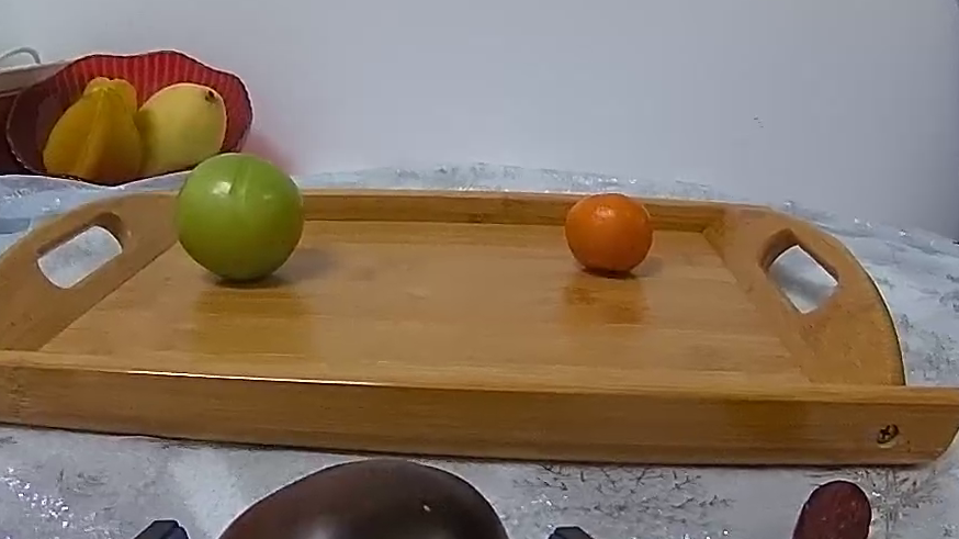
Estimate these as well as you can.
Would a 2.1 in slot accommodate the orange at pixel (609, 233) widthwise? yes
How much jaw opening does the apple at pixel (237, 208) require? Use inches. 2.4
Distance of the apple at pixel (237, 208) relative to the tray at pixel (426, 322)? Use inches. 4.0
